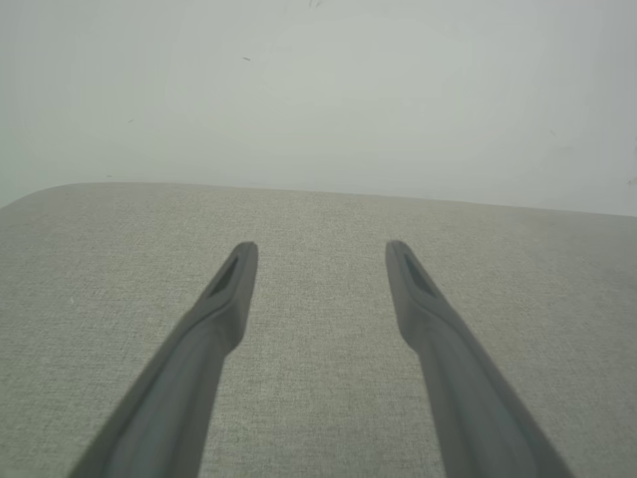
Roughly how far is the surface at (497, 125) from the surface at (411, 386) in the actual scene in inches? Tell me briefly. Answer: Looks like 22.5 in.
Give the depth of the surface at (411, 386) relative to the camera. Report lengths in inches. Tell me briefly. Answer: Close to 8.7 in.
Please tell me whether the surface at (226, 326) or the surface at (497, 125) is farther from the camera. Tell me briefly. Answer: The surface at (497, 125) sits farther back.
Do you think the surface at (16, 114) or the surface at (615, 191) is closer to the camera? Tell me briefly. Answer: The surface at (16, 114) is nearer the lens.
